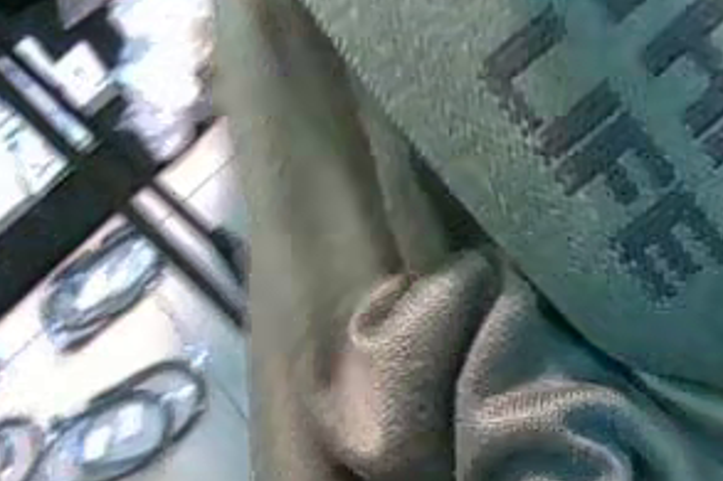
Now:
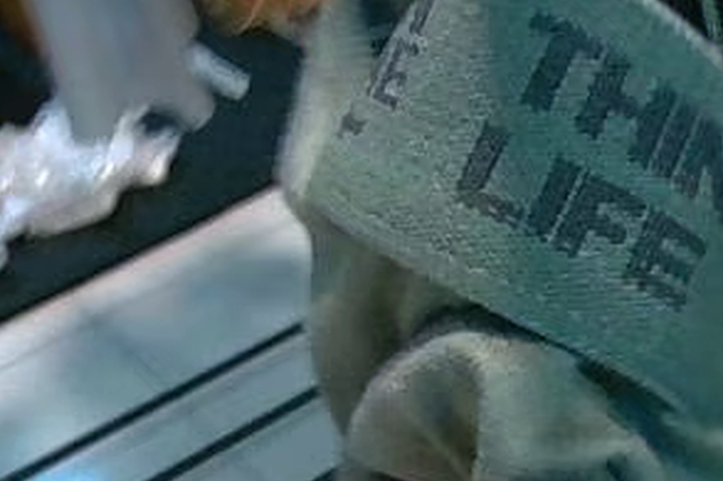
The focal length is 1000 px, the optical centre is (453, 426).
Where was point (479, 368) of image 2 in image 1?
moved
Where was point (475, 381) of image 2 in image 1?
moved
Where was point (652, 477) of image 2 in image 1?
moved
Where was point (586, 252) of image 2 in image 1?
moved
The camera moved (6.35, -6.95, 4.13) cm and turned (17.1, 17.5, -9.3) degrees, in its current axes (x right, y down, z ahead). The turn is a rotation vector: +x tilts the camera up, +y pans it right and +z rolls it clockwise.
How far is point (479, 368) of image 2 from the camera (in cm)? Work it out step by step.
Same point in image 1: it moved, so can't triangulate
Depth by eye ≈ 9.1 cm
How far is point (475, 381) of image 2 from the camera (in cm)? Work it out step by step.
Same point in image 1: it moved, so can't triangulate
Depth by eye ≈ 9.2 cm
